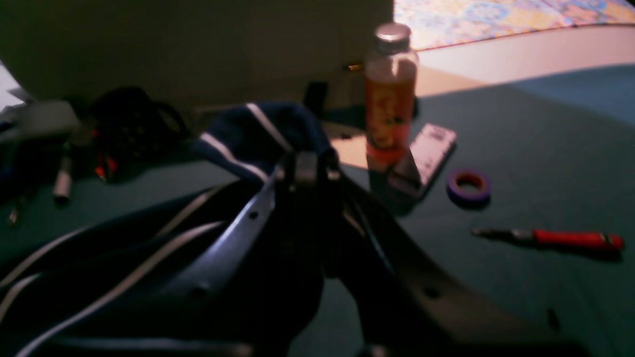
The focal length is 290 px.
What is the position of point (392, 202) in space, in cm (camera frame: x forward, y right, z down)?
(36.9, 9.5, 3.1)

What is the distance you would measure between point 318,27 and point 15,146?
56.0 cm

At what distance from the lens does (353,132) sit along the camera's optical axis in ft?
1.53

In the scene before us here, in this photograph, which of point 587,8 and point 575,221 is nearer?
point 575,221

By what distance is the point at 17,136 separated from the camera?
49.4 centimetres

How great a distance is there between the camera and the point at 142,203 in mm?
419

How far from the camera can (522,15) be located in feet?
2.18

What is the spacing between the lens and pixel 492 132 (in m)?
0.43

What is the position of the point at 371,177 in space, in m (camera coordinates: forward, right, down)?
(0.400, 0.074, -0.001)

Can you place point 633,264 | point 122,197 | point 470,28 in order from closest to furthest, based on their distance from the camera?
point 633,264
point 122,197
point 470,28

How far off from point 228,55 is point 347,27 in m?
0.23

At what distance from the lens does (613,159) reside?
37.2 centimetres

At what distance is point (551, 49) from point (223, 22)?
610 millimetres

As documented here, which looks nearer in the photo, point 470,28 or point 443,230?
point 443,230

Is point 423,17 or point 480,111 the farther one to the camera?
point 423,17

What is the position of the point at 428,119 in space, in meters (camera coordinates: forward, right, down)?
(0.459, 0.174, -0.092)

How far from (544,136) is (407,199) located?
0.744 feet

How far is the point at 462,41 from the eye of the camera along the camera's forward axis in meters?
0.61

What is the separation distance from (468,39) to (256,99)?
0.46 metres

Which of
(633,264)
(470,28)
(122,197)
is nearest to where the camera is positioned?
(633,264)

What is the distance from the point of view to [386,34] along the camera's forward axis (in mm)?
320

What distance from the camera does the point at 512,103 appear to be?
0.46 m

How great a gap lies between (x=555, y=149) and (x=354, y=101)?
30.2cm
